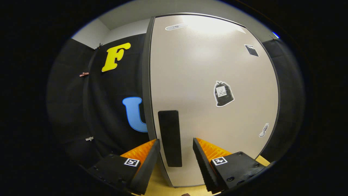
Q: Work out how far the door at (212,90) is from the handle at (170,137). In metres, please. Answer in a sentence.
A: The Euclidean distance from the door at (212,90) to the handle at (170,137) measures 0.126 meters.
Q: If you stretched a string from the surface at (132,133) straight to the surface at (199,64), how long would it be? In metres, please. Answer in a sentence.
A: The direct distance between the surface at (132,133) and the surface at (199,64) works out to 0.660 meters.
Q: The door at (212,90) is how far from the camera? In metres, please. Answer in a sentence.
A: The scene depth at the door at (212,90) is 0.151 meters.
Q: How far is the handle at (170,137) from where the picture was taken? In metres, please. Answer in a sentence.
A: The camera is separated from the handle at (170,137) by 0.152 meters.
